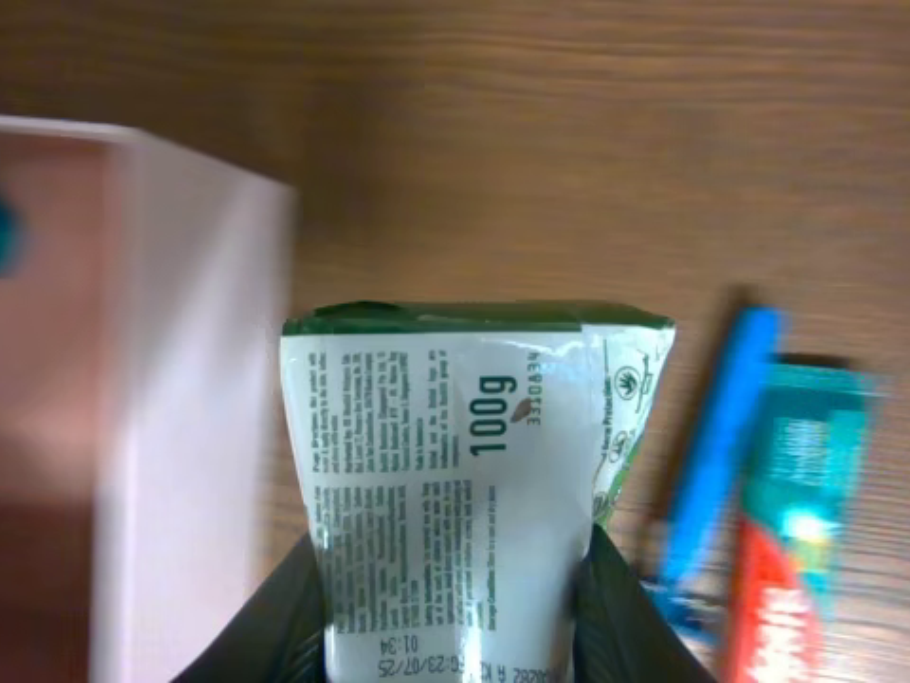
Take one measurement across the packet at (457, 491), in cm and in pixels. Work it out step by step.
Real size ≈ 4.0 cm
Edges: (303, 491), (617, 493)
Apparent size = √((617 - 303)² + (493 - 491)²) = 314 px
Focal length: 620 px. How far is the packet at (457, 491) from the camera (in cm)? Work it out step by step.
Depth = focal length × real size / apparent size = 620 × 4.0 / 314 = 7.9 cm
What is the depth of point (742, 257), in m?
0.203
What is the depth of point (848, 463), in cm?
19.2
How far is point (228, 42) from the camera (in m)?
0.228
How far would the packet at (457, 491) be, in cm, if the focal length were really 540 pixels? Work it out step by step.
Depth = focal length × real size / apparent size = 540 × 4.0 / 314 = 6.9 cm
